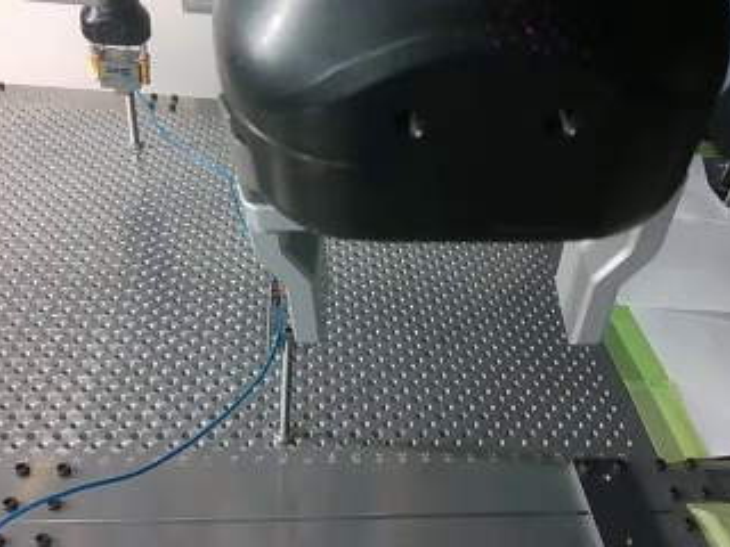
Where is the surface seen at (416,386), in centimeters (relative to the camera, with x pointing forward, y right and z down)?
(64.8, 4.8, 10.7)

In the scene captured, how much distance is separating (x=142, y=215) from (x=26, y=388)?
0.895ft

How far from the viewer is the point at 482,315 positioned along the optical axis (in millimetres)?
739

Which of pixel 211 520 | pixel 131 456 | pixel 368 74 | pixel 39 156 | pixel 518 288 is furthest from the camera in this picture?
pixel 39 156

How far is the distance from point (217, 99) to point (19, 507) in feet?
2.301

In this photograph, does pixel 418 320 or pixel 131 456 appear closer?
pixel 131 456

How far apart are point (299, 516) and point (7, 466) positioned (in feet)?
0.748

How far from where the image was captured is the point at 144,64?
857mm

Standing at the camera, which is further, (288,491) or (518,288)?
(518,288)

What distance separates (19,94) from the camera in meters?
1.017

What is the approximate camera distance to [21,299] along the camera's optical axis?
68.9 centimetres

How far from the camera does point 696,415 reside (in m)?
0.654

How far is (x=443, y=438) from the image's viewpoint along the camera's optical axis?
0.602m

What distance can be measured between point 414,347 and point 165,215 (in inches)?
13.48

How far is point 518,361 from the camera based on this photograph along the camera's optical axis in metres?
0.689

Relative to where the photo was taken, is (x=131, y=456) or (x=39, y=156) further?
(x=39, y=156)

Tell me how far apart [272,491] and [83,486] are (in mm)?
142

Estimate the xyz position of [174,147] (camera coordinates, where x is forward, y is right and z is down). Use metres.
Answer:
(0.948, -0.254, -0.169)

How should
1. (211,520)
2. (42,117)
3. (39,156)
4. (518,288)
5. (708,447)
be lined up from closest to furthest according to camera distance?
(211,520) < (708,447) < (518,288) < (39,156) < (42,117)

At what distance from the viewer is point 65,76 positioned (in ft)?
3.931

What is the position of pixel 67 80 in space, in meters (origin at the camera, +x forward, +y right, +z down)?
(1.183, -0.491, -0.318)

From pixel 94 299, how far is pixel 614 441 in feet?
1.694

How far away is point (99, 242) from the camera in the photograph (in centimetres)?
77.0
